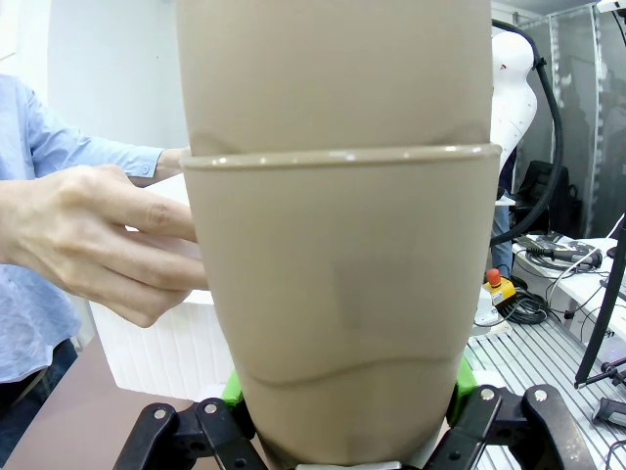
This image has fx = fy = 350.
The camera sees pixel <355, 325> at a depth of seven centimetres.
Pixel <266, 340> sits eight centimetres from the camera.
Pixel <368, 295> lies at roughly seven centimetres from the camera.
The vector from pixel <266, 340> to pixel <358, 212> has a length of four centimetres.
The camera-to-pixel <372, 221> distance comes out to six centimetres.
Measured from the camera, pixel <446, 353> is eight centimetres away.
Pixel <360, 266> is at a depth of seven centimetres.
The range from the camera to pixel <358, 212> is six centimetres.
